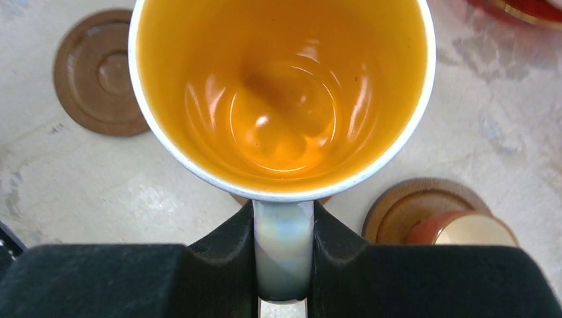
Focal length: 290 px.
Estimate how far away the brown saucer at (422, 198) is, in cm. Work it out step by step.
Actual span: about 9.2 cm
Edges: (363, 226), (471, 190)
Span in the image = sqrt((471 - 363)^2 + (226 - 190)^2) = 114 px
Depth = focal length * actual span / span in the image = 290 * 9.2 / 114 = 23.4 cm
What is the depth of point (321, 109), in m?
0.146
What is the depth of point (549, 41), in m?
0.247
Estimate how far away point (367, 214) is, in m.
0.244
